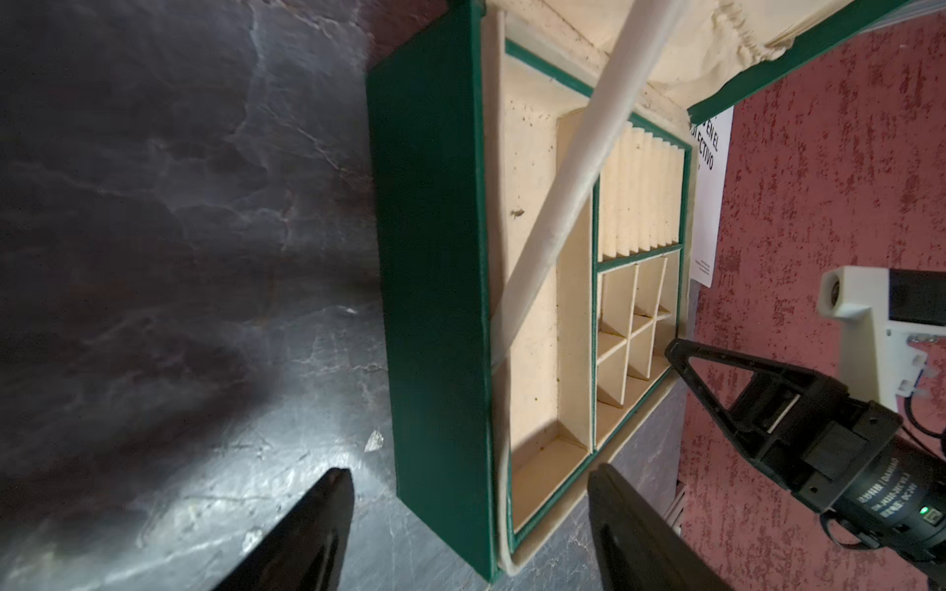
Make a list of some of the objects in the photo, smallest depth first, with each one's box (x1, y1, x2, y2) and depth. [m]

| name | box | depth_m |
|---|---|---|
| green wooden box | [367, 1, 694, 580] | 0.092 |
| white paper sheet | [690, 107, 733, 287] | 0.354 |

